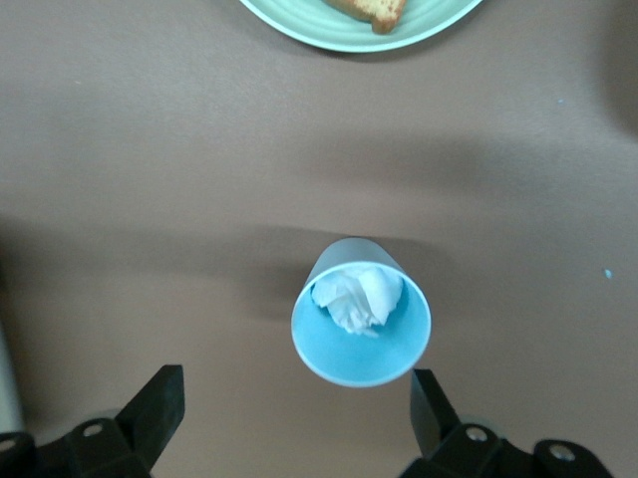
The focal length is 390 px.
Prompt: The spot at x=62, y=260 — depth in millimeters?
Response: 285 mm

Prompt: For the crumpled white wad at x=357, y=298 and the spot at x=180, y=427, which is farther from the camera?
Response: the spot at x=180, y=427

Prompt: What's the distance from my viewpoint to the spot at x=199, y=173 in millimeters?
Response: 264 mm

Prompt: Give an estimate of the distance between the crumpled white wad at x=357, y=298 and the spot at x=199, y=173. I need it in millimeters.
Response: 135 mm

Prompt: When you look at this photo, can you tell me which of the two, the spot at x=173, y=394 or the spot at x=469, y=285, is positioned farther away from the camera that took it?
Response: the spot at x=469, y=285

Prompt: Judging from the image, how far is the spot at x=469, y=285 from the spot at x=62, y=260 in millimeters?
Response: 301 mm

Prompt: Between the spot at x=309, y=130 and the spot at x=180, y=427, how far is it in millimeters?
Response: 266 mm

